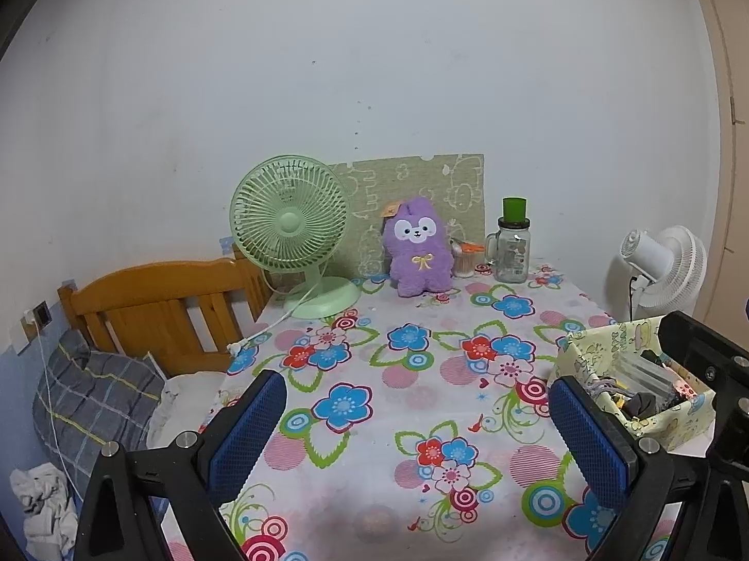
Q: To bring the green desk fan seen at (290, 205) over to the wooden bed headboard seen at (153, 295), does the robot need to move it down or up in the image?
A: down
Q: right or left: where does the green desk fan seen at (290, 205) have to go to get to the purple plush toy?
A: right
Q: Does the width of the purple plush toy exceed 20 cm? Yes or no?
A: no
